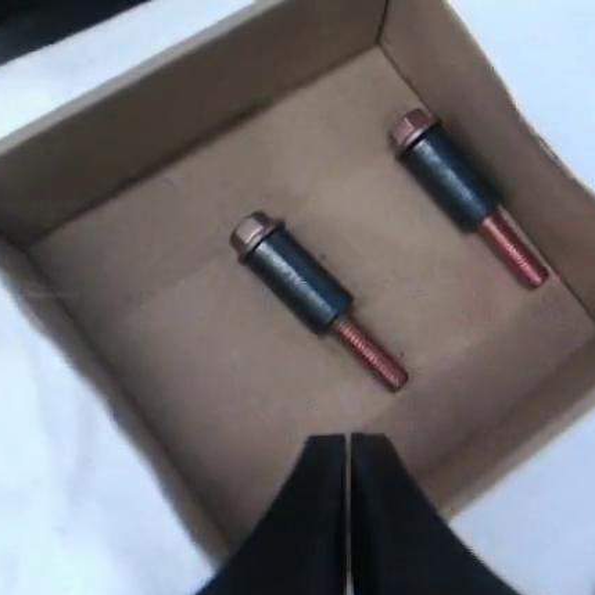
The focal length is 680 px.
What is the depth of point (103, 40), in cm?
22.7
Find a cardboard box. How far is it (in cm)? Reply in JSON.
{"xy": [107, 207], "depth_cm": 21.3}
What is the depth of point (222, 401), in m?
0.207
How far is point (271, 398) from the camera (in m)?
0.208
